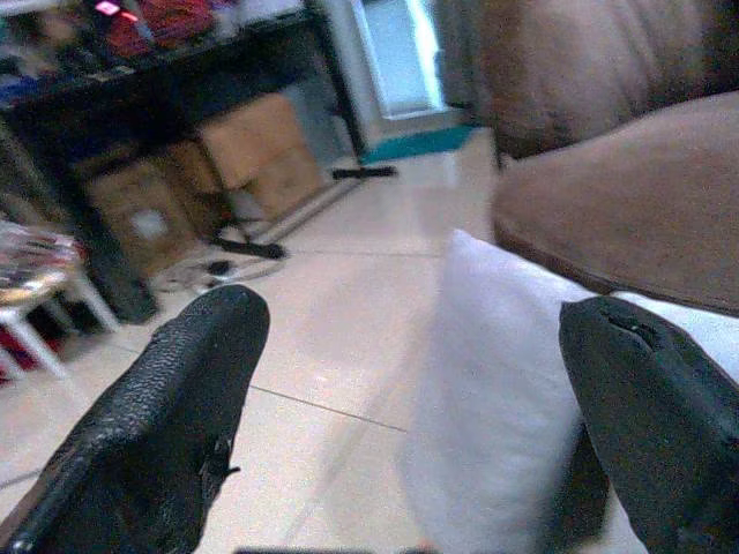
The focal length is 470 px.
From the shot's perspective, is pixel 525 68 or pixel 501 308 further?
pixel 525 68

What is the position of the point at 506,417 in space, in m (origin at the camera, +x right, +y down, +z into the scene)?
(0.129, 0.139, 0.465)

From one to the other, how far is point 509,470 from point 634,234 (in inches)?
10.26

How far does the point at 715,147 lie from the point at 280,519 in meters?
0.767

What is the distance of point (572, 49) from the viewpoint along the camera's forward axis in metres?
0.630

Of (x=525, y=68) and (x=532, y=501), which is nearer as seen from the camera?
(x=532, y=501)

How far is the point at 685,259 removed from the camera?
401 mm

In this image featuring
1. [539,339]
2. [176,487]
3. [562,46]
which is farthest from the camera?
[562,46]

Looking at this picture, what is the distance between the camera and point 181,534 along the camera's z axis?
6.7 cm

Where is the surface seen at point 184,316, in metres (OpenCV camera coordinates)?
(-0.032, 0.007, 0.078)

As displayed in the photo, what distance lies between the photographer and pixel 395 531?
2.205 ft

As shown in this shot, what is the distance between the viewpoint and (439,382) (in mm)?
552

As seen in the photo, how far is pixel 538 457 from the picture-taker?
456 millimetres

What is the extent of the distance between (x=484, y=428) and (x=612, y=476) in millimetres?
424

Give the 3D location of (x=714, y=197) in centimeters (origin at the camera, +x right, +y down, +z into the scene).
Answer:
(30.2, -7.1, 41.8)

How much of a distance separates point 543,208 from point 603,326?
1.612 ft

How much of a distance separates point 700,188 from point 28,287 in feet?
4.750

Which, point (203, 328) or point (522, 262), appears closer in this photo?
point (203, 328)

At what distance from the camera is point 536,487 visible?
1.537 ft

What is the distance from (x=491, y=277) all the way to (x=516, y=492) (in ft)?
0.724

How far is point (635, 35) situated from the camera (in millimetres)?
666

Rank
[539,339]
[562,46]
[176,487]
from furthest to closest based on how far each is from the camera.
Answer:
[562,46] > [539,339] > [176,487]

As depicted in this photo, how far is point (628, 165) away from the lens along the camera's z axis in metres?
0.515
